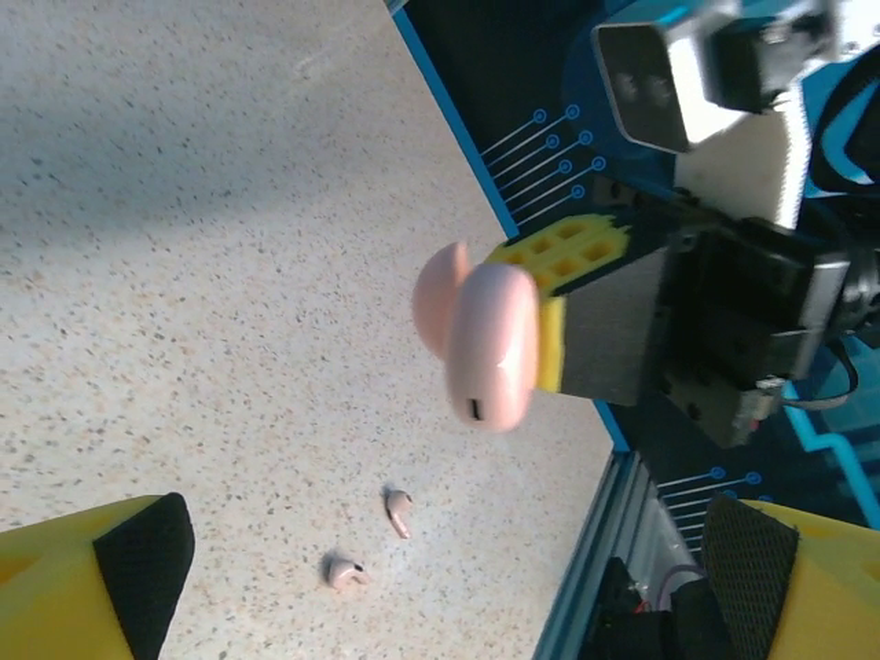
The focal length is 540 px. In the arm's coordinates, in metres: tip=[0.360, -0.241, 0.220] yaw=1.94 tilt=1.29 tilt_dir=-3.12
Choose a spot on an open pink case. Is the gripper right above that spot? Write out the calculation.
Open pink case: pixel (481, 344)
Going straight down, the gripper lands at: (31, 630)
Error right in the image ≈ 0.016 m
Error up in the image ≈ 0.049 m
Image right, in the arm's axes = (cos(yaw), sin(yaw)) = (cos(1.94), sin(1.94)) = (-0.361, 0.933)
Image up, in the arm's axes = (-sin(yaw), cos(yaw)) = (-0.933, -0.361)
Move = error right × image right + error up × image up = 0.016 × (-0.361, 0.933) + 0.049 × (-0.933, -0.361) = (-0.051, -0.003) m
Goal = tip + move = (0.360, -0.241) + (-0.051, -0.003) = (0.309, -0.244) m
Distance to move = √((-0.051)² + (-0.003)²) = 0.051 m
Lined up (within 0.02 m)? 0.051 ≥ 0.02, so no
